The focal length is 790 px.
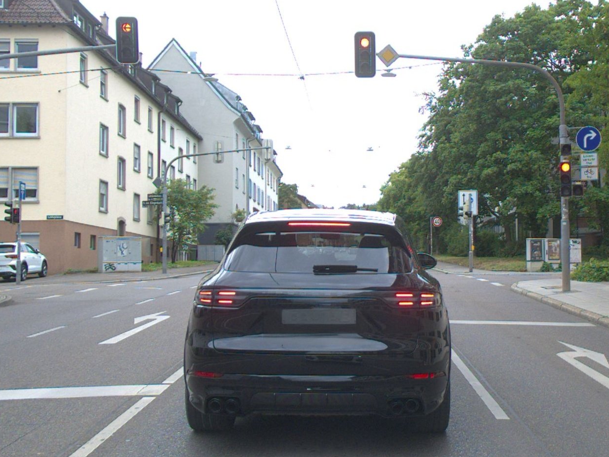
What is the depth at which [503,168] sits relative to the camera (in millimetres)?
41586

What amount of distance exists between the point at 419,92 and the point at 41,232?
27989 mm

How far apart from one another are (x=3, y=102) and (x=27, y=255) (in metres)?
8.20

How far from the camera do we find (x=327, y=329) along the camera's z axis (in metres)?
5.32

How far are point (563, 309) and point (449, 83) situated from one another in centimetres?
3142

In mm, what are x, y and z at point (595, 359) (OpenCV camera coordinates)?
(3576, 1543, 9490)

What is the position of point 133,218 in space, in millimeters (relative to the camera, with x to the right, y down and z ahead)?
(-10271, -558, 49064)

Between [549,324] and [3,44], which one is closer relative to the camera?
[549,324]

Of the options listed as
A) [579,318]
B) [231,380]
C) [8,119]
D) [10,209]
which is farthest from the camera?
[8,119]

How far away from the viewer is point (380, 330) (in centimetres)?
531

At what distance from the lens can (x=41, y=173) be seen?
38148 mm

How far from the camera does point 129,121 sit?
4843 cm

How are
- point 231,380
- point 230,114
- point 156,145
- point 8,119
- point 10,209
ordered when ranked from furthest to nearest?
1. point 230,114
2. point 156,145
3. point 8,119
4. point 10,209
5. point 231,380

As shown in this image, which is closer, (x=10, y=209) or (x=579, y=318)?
(x=579, y=318)

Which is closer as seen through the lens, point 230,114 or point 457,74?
point 457,74

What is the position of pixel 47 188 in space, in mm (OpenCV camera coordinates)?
(-11871, -1792, 38101)

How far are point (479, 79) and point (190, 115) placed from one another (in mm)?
33315

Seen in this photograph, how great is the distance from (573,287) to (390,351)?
51.2ft

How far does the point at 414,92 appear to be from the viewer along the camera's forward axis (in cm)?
5548

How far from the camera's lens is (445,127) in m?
51.0

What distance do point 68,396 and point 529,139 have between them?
122 ft

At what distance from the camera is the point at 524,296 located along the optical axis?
1923 cm

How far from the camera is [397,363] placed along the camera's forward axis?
5.33 m
